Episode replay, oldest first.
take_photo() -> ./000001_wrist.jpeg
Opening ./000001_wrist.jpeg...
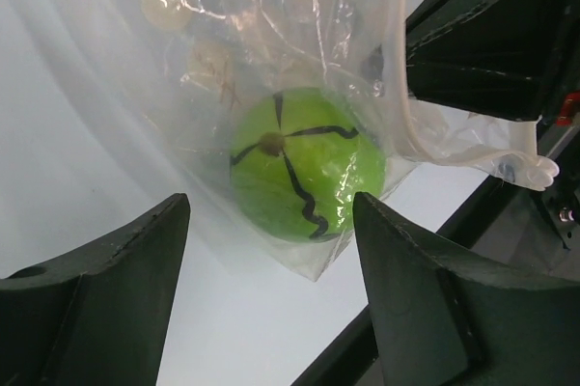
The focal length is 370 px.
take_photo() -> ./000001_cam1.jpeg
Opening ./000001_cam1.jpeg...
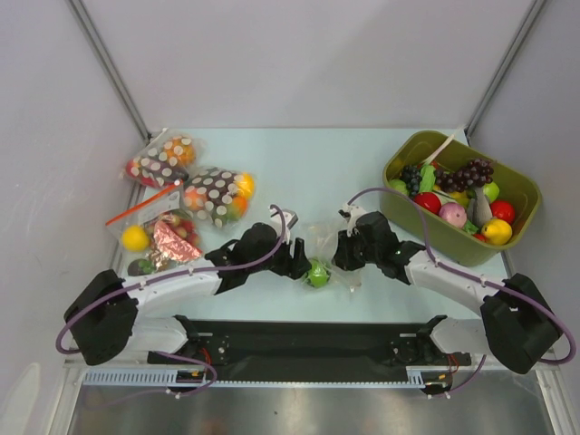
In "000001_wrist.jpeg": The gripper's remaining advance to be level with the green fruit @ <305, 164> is 1.7 centimeters.
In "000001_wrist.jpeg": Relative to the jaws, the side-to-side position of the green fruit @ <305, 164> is 1.6 centimeters right.
